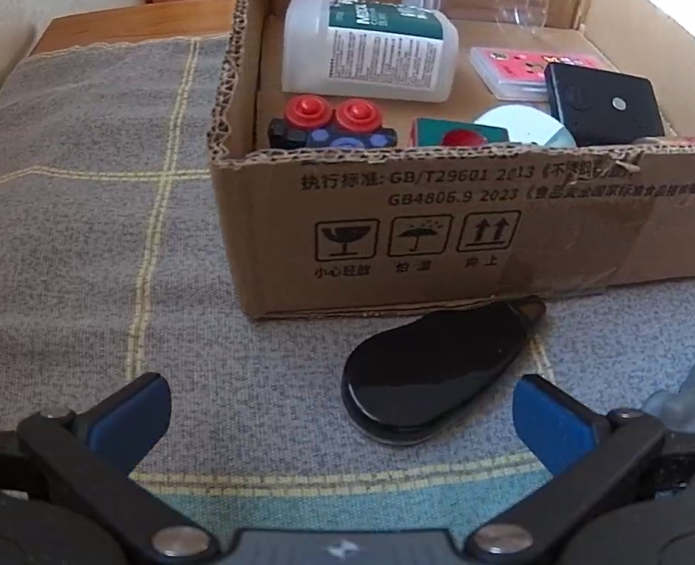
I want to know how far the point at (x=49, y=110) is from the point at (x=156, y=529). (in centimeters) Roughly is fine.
approximately 29 centimeters

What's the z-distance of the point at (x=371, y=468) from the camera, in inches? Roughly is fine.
approximately 7 inches

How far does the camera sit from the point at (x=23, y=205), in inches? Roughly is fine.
approximately 9 inches

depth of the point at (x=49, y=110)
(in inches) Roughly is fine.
approximately 11 inches

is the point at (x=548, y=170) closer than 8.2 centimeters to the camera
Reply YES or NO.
NO

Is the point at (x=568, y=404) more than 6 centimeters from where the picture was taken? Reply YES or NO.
YES

